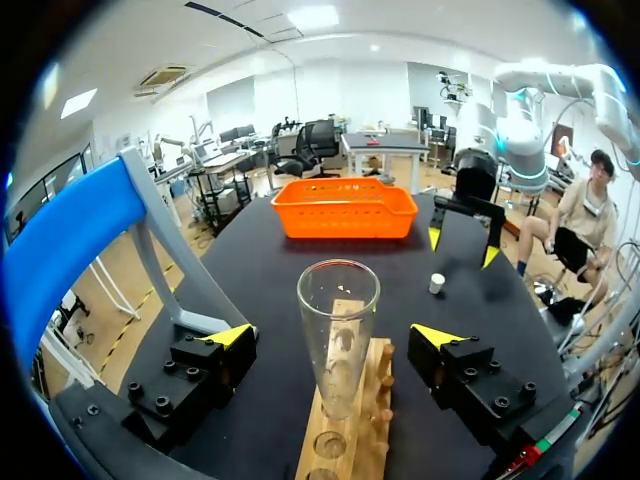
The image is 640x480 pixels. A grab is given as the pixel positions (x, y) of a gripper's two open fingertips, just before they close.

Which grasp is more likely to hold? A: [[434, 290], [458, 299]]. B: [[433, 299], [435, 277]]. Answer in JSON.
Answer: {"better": "B", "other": "finger_hits_object"}

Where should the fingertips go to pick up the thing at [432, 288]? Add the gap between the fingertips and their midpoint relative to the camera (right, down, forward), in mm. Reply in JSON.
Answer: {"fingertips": [[423, 283], [446, 292]], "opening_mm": 42, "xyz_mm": [165, 60, 304]}

